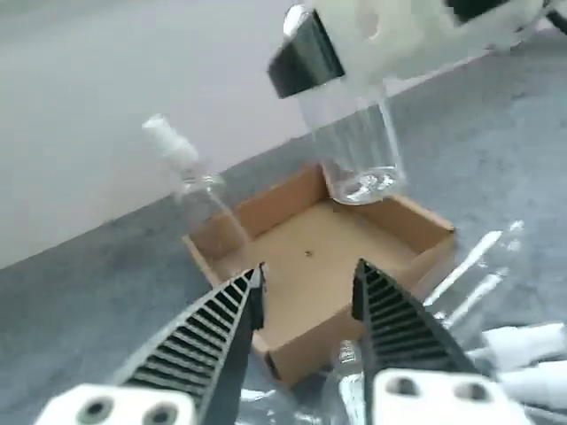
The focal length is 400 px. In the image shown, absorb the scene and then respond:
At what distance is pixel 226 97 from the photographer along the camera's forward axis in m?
0.466

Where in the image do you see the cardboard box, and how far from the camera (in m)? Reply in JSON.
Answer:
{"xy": [310, 257], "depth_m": 0.341}

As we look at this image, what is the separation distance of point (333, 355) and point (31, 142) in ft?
1.189

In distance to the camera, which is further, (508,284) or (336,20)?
(508,284)

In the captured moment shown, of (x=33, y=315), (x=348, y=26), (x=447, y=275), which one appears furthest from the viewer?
(x=33, y=315)

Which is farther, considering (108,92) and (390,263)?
(108,92)

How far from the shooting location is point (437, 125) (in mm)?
464

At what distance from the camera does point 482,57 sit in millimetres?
584

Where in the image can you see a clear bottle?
(354, 150)

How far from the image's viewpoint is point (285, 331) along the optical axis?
287mm

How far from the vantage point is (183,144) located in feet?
0.922

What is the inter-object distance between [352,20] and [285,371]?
0.647ft

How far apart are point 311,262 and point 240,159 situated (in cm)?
22.1

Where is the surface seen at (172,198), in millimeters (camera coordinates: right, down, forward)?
(-135, -17, 484)

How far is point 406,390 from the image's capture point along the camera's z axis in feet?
0.249

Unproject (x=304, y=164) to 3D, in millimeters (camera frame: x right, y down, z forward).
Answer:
(24, -57, 470)

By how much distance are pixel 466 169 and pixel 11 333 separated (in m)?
0.449

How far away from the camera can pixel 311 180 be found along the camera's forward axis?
38.5 cm

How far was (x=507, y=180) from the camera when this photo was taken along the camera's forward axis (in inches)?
14.07
